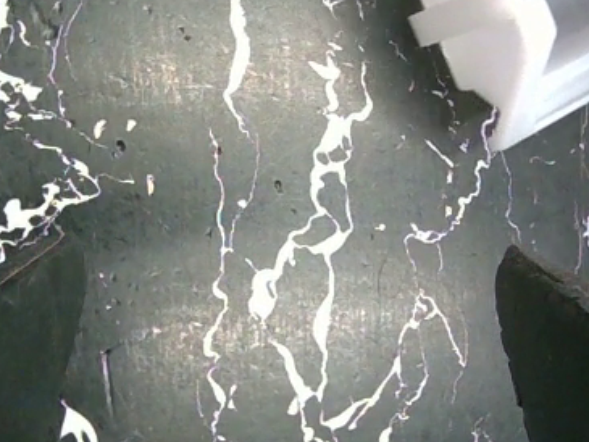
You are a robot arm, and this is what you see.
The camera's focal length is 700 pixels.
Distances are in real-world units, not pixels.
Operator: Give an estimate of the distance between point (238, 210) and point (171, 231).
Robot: ~1.1 inches
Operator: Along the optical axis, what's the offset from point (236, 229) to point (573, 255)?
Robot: ~1.7 inches
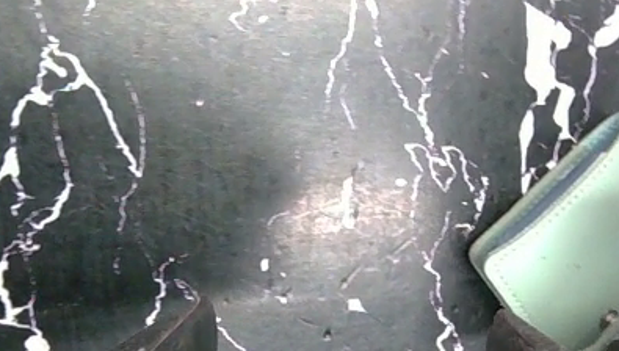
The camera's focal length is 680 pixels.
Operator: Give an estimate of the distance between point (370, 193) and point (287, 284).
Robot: ~1.5 inches
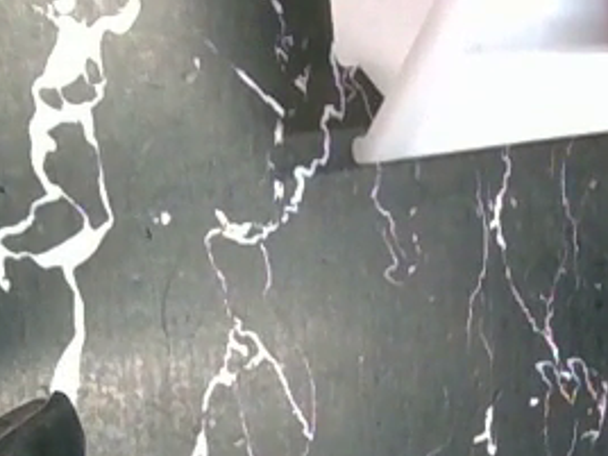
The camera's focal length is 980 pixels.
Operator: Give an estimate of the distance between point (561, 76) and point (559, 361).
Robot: ~4.2 inches
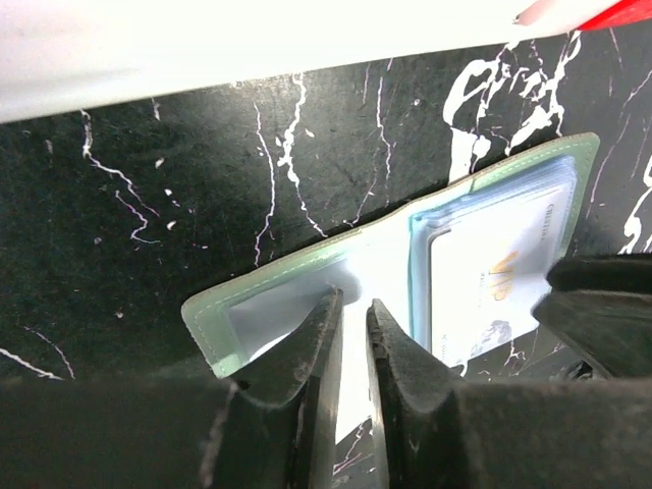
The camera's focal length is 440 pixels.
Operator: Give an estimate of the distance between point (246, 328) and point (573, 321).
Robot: ~4.3 inches
